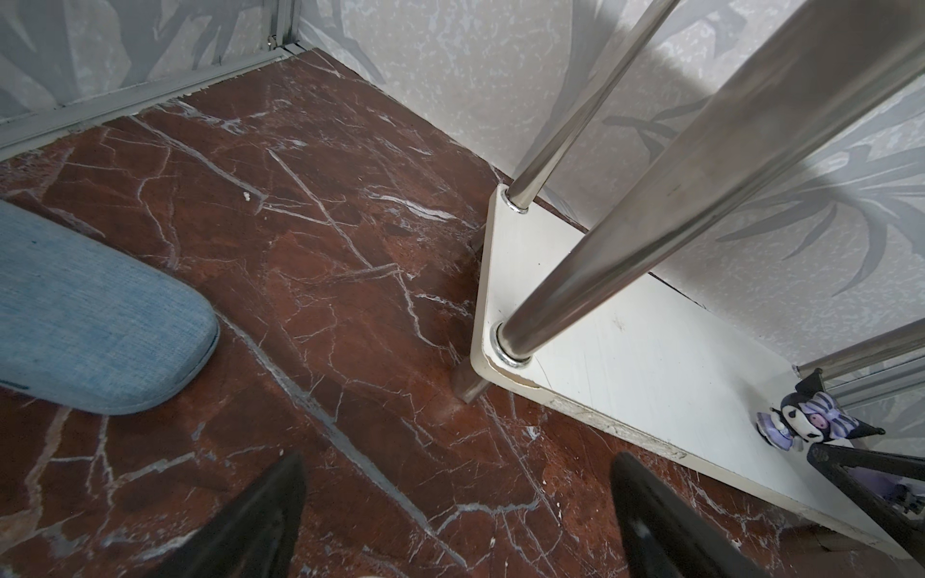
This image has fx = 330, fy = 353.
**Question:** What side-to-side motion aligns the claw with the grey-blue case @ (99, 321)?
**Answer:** Maybe 153 mm left.

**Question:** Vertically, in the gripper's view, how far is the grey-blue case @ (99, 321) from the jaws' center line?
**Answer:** 13 mm up in the tool frame.

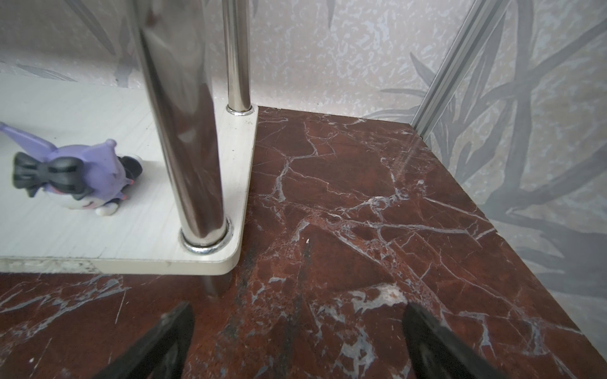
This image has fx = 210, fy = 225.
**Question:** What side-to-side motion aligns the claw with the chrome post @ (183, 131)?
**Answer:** Maybe 39 mm left.

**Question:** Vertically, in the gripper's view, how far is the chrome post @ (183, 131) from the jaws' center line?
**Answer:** 71 mm up in the tool frame.

